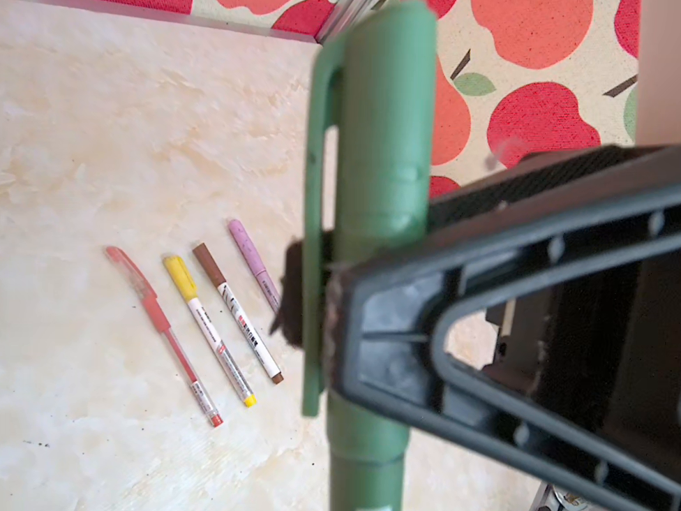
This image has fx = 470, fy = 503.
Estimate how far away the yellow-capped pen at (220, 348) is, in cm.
38.5
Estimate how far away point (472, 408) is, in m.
0.07
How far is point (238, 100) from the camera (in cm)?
57.2
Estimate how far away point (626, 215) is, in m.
0.07
